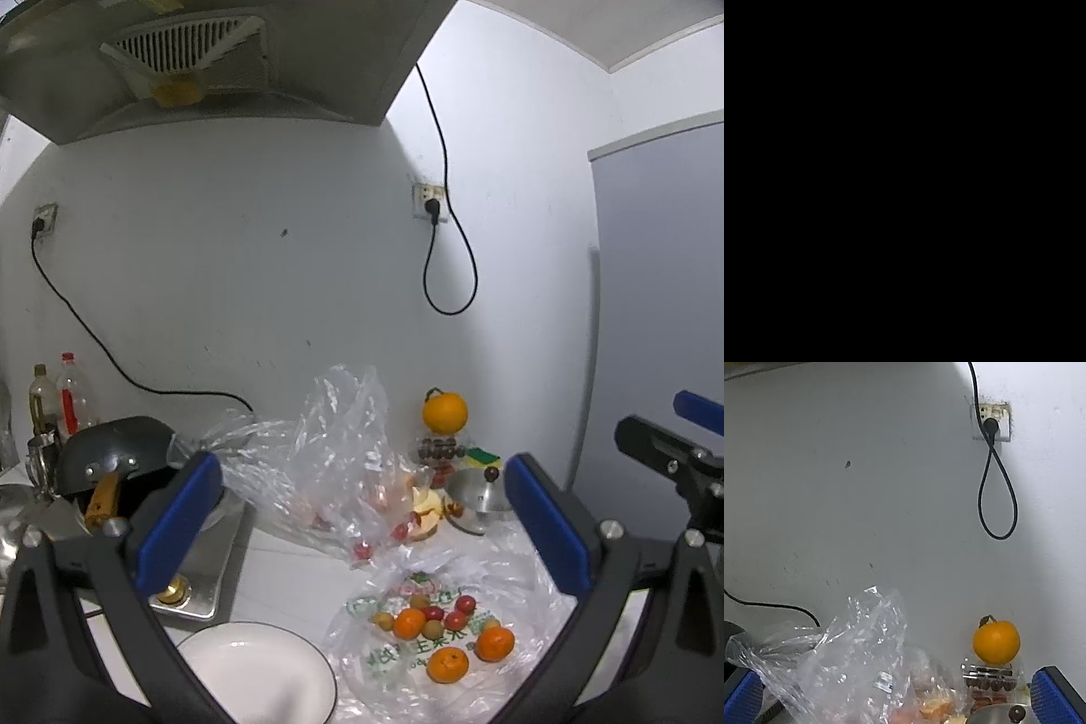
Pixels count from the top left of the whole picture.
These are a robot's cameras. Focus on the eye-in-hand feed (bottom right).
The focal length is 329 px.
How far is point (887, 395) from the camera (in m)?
0.71
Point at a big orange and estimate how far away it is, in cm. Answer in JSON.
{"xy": [997, 642], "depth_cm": 60.6}
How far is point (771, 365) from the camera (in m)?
0.73
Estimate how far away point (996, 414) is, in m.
0.67
